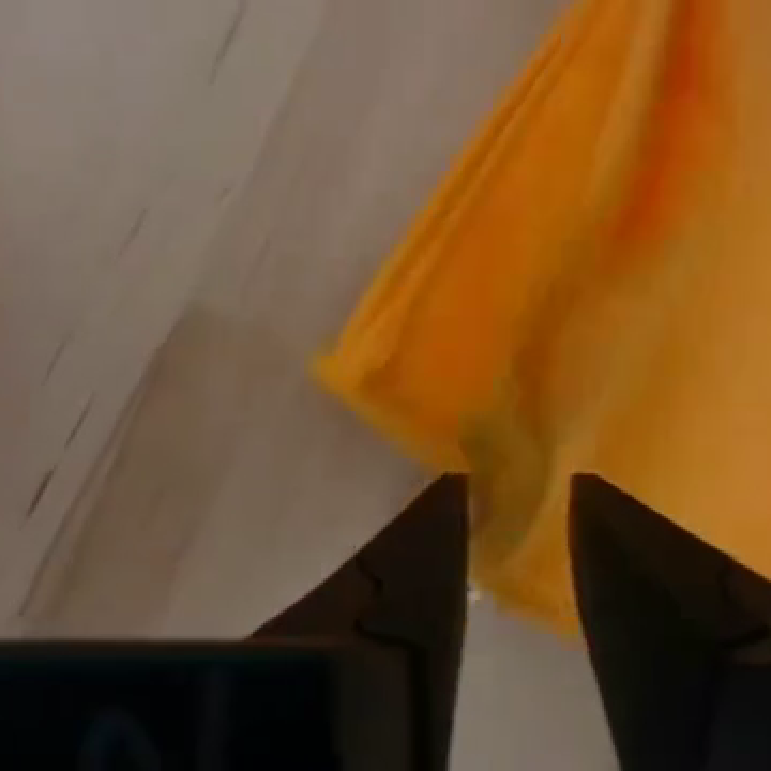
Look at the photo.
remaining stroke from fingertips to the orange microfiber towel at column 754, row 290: 46 mm.
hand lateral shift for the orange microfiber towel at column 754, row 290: Right: 50 mm.
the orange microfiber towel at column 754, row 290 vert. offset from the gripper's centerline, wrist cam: Up: 26 mm.
